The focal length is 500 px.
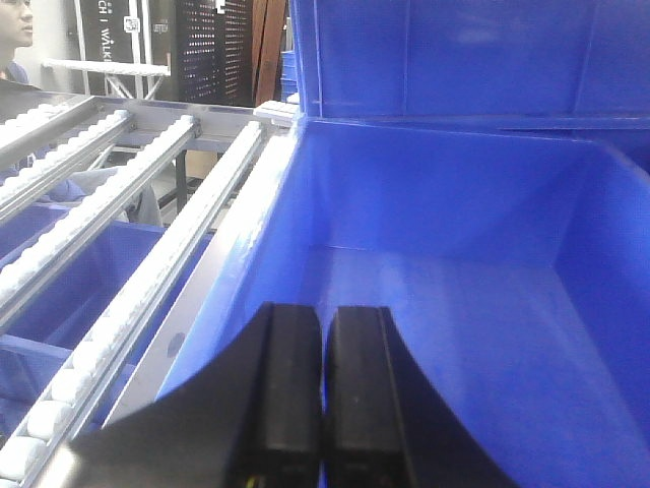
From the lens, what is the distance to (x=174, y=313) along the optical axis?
0.432m

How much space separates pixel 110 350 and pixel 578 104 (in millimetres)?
565

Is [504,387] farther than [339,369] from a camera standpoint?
Yes

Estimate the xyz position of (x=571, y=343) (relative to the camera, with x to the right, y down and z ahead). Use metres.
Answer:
(0.262, 0.125, 0.512)

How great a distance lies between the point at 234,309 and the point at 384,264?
14.23 inches

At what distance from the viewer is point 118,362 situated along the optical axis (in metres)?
0.502

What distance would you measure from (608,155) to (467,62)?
0.577ft

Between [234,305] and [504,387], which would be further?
[504,387]

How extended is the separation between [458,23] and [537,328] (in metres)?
0.333

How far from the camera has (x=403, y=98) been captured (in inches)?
22.99

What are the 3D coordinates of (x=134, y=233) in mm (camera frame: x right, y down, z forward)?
(-359, 27, 1024)

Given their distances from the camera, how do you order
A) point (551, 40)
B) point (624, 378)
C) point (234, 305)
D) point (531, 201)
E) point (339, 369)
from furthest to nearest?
point (531, 201) > point (551, 40) > point (624, 378) > point (234, 305) > point (339, 369)

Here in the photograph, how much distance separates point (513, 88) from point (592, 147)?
10.6cm

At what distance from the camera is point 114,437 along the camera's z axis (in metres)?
0.065

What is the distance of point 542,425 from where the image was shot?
428 millimetres

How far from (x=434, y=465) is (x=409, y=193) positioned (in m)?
0.550

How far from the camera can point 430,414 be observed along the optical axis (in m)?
0.079

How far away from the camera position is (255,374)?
85 mm

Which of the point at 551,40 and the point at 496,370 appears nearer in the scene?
the point at 496,370

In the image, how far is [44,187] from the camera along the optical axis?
0.835 m

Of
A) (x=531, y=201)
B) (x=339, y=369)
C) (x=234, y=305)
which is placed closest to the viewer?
(x=339, y=369)

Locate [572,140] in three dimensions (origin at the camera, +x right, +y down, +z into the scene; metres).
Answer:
(0.286, -0.087, 0.557)

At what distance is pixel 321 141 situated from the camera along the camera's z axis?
58.8 cm
